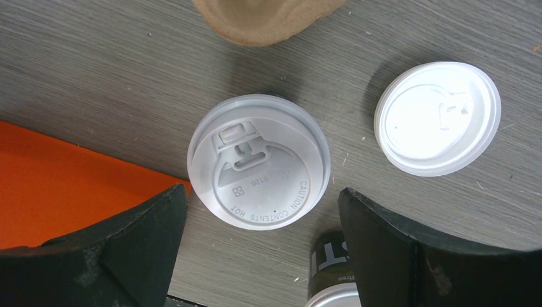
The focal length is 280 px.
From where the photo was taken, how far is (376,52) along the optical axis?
0.748 ft

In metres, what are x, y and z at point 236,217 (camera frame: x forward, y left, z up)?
(0.178, 0.020, -0.039)

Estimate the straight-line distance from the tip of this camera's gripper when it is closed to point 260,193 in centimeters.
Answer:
2.2

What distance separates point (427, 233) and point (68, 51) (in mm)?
293

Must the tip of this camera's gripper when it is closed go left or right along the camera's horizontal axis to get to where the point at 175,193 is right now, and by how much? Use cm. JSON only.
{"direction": "left", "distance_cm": 4.0}

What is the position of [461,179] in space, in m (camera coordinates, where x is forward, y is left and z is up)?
(0.275, -0.195, -0.022)

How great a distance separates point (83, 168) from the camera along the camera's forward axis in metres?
0.250

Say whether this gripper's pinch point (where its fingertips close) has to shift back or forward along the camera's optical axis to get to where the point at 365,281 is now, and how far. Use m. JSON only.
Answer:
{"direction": "back", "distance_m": 0.042}

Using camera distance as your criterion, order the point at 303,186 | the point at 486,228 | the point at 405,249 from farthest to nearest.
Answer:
the point at 486,228 → the point at 303,186 → the point at 405,249

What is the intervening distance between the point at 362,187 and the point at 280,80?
0.137 m

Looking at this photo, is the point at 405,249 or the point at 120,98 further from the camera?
the point at 120,98

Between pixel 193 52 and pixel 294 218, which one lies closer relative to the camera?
pixel 294 218

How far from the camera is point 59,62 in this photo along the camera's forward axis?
0.242 metres

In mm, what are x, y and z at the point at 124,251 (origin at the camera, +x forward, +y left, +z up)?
(84, 43, -29)

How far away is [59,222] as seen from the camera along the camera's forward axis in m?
0.200

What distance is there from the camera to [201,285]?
353 millimetres

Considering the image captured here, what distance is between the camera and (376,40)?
22.4cm

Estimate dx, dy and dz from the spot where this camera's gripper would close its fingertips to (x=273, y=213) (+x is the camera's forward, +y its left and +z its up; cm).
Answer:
(2.7, -0.7, -1.8)

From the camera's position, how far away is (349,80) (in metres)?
0.238

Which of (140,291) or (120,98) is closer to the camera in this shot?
(140,291)

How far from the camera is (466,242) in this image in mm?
74

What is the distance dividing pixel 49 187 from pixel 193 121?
0.127 m

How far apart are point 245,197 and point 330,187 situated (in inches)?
5.40

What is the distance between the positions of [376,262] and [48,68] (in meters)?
0.301

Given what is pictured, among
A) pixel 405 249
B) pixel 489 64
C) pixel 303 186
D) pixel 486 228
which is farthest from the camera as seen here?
pixel 486 228

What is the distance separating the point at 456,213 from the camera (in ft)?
0.955

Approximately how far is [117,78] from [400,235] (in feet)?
0.842
